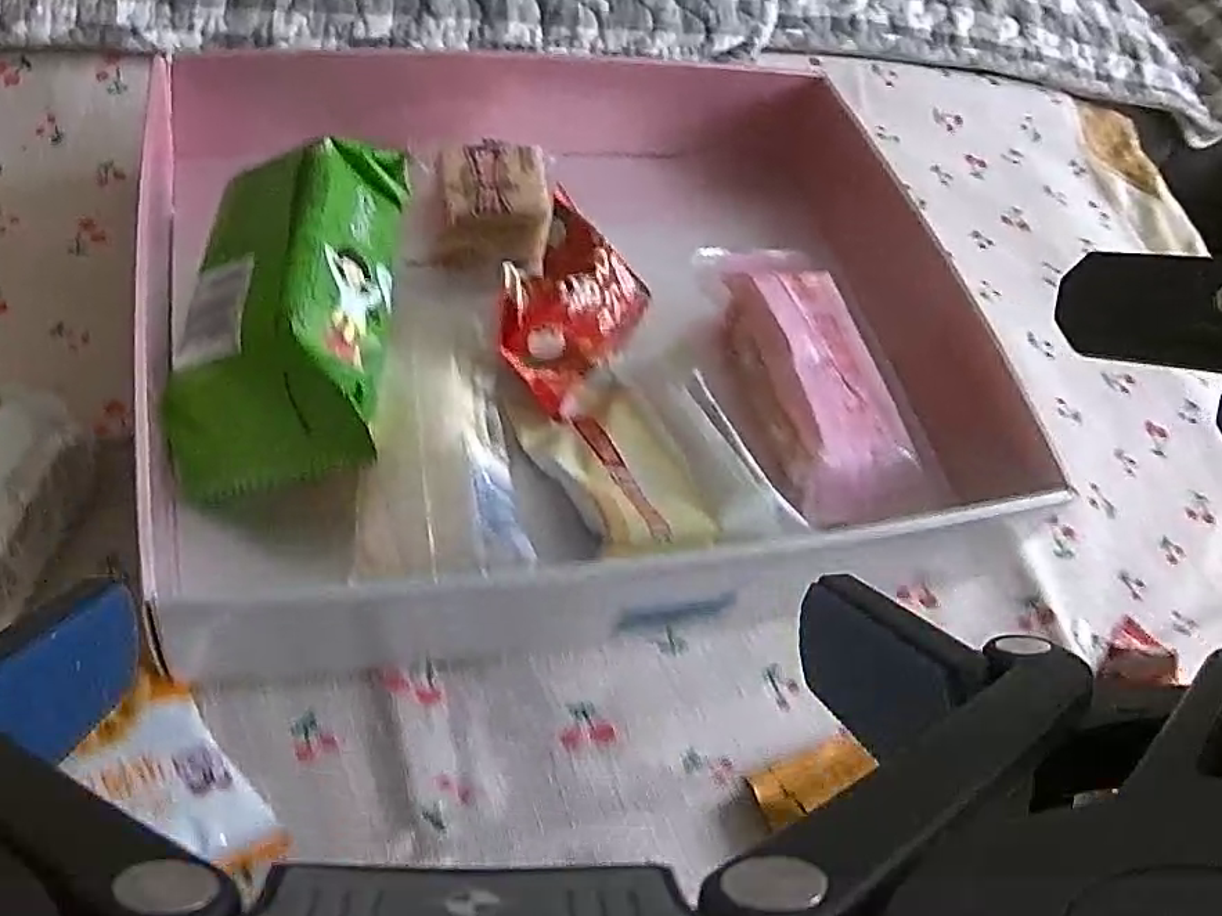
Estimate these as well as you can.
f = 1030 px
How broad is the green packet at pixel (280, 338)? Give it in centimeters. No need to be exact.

Probably around 5 cm.

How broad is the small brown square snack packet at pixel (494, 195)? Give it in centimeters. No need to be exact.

Probably around 4 cm.

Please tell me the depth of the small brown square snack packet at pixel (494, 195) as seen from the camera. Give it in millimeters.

Close to 325 mm.

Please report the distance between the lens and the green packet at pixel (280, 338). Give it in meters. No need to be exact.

I'd say 0.24 m.

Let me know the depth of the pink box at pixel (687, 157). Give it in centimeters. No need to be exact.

Maybe 39 cm.

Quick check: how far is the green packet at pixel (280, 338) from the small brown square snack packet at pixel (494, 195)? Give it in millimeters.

They're about 110 mm apart.

